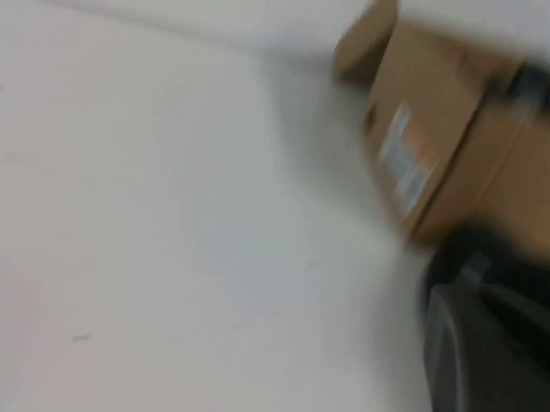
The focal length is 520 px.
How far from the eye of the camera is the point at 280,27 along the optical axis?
54.3 cm

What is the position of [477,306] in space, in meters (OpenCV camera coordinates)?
(0.038, 0.018, 0.097)

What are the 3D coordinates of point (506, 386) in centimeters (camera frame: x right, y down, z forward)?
(3.1, 2.3, 7.0)

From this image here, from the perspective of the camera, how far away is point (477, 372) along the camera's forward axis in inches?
2.91

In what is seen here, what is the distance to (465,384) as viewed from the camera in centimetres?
7.1

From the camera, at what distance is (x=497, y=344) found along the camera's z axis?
8.3 centimetres

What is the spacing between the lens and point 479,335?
8.6 cm

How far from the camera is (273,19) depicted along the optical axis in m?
0.54

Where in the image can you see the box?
(430, 130)

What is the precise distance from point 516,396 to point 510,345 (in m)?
0.02

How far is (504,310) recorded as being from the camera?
3.84 inches

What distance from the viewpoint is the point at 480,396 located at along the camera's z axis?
6.7 centimetres
